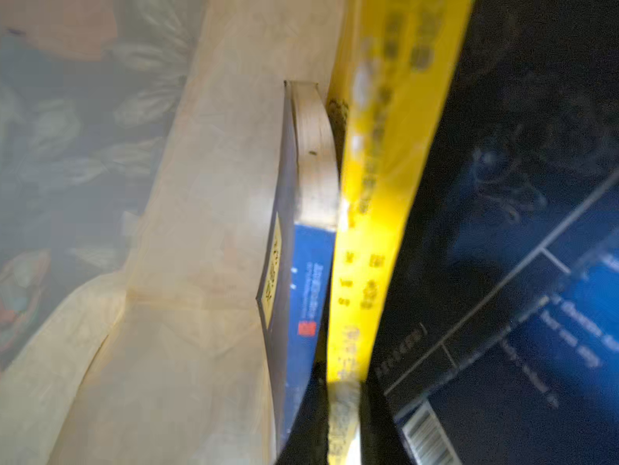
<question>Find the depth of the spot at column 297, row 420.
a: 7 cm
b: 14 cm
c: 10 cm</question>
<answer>a</answer>
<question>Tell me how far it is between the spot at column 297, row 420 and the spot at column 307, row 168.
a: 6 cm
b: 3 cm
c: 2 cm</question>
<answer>a</answer>
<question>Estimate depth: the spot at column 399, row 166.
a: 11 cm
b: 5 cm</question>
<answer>b</answer>
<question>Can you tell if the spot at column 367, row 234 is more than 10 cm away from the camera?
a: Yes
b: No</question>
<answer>b</answer>
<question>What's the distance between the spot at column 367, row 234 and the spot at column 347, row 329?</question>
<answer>3 cm</answer>
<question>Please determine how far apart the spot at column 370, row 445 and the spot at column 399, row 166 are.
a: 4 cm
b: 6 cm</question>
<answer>b</answer>
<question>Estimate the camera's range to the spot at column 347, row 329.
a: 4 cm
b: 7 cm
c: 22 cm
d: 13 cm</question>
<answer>b</answer>
